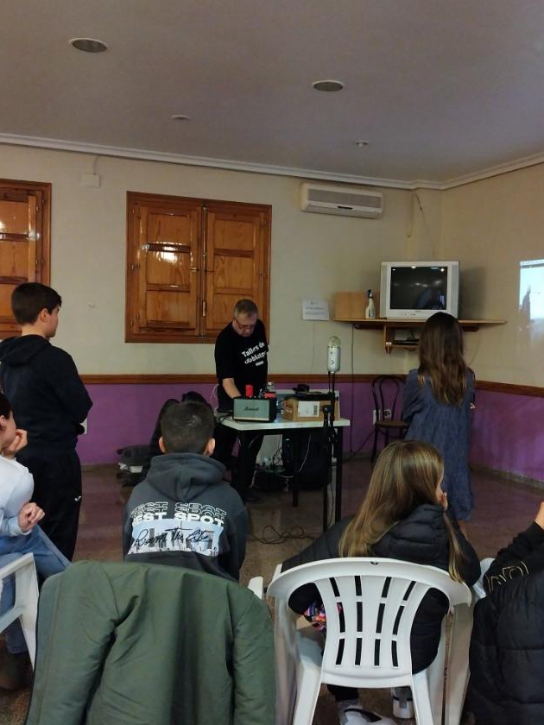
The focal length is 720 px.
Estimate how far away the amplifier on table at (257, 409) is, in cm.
432.4
